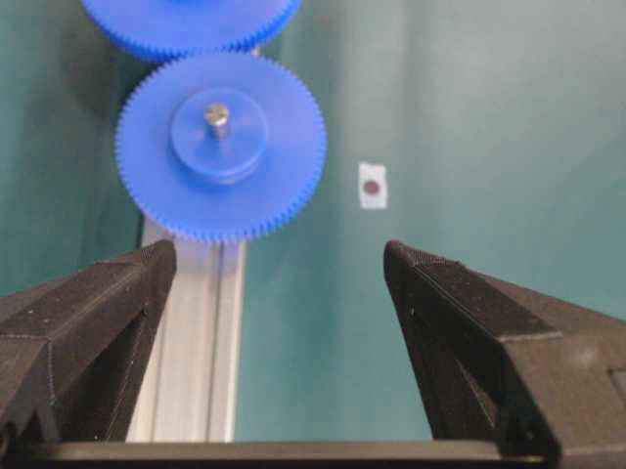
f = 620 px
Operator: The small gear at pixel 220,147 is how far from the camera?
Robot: roughly 345mm
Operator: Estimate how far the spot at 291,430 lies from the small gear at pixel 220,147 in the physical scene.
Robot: roughly 165mm
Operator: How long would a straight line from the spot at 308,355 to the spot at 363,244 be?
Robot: roughly 78mm
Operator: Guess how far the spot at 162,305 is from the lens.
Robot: roughly 152mm
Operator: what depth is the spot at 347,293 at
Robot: roughly 383mm
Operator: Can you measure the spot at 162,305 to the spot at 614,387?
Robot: roughly 101mm
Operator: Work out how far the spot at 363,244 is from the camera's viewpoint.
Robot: roughly 394mm
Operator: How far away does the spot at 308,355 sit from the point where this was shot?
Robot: roughly 368mm
